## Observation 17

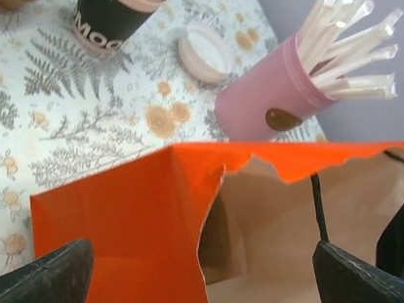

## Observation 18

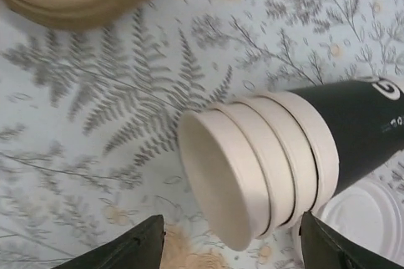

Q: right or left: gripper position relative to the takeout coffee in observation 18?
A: Left
